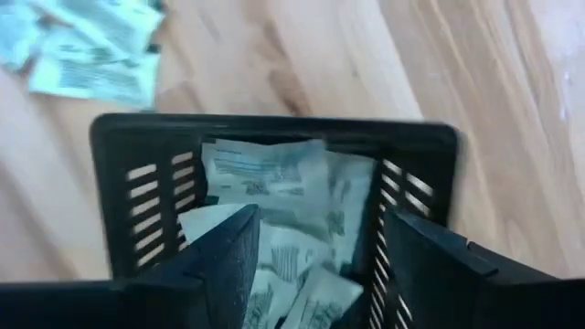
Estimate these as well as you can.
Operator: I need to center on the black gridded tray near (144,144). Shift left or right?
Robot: The black gridded tray near (144,144)? left.
